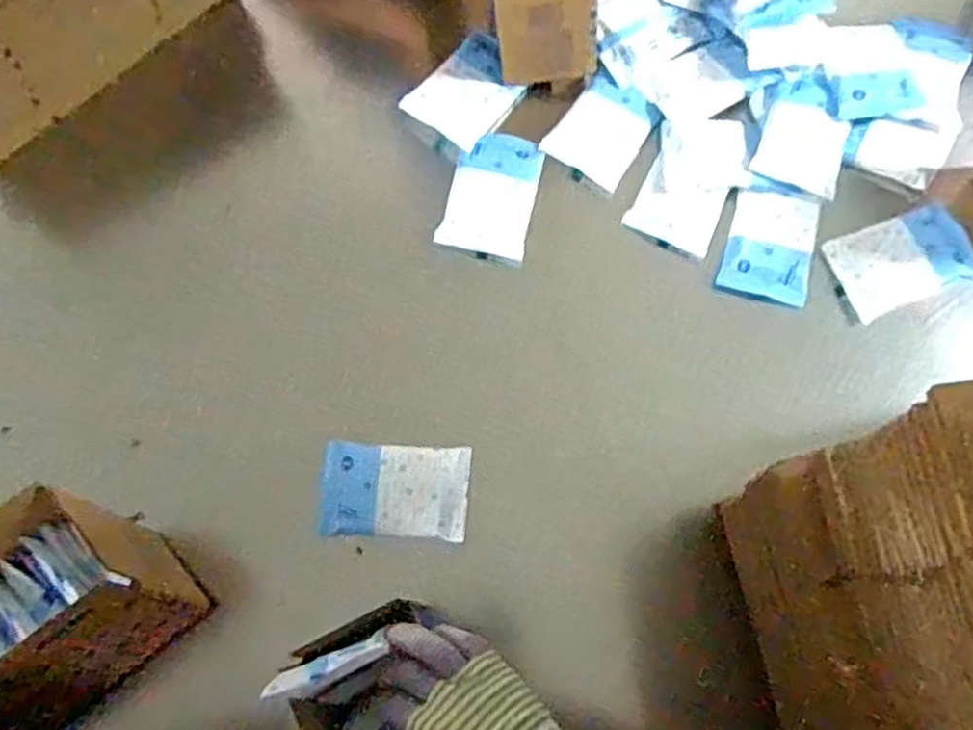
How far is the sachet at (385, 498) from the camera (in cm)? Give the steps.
Opposite edges: (319, 487), (468, 495)
Physical size ≈ 13.8 cm
Size in the image = √((468 − 319)² + (495 − 487)²) = 149 px
Focal length ≈ 760 px
Depth = focal length × physical size ÷ size in the image = 760 × 13.8 ÷ 149 = 70.4 cm
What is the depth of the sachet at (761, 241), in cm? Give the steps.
Opposite edges: (781, 191), (755, 300)
Physical size ≈ 11.0 cm
Size in the image = √((781 − 755)² + (300 − 191)²) = 112 px
Depth = focal length × physical size ÷ size in the image = 760 × 11.0 ÷ 112 = 74.6 cm
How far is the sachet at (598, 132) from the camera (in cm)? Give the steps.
Opposite edges: (635, 90), (580, 176)
Physical size ≈ 10.6 cm
Size in the image = √((635 − 580)² + (176 − 90)²) = 102 px
Depth = focal length × physical size ÷ size in the image = 760 × 10.6 ÷ 102 = 79.0 cm
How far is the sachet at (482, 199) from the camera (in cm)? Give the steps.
Opposite edges: (508, 134), (477, 256)
Physical size ≈ 12.7 cm
Size in the image = √((508 − 477)² + (256 − 134)²) = 126 px
Depth = focal length × physical size ÷ size in the image = 760 × 12.7 ÷ 126 = 76.6 cm
